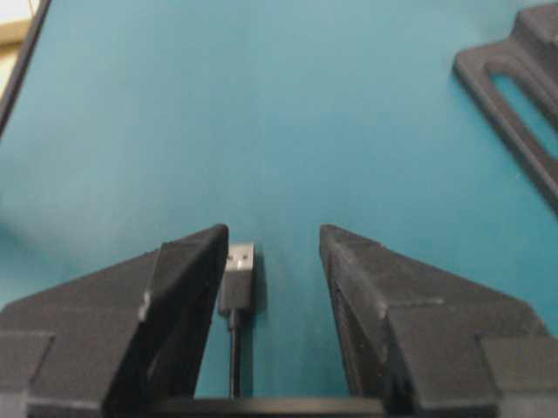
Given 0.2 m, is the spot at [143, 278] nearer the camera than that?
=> yes
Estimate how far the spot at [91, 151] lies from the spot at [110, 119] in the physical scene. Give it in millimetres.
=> 22 mm
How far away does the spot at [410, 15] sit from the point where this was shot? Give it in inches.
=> 12.5 in
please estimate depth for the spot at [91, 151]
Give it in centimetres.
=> 26.9 cm
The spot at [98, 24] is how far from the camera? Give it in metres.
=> 0.339 m
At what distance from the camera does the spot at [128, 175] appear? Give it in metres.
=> 0.257 m
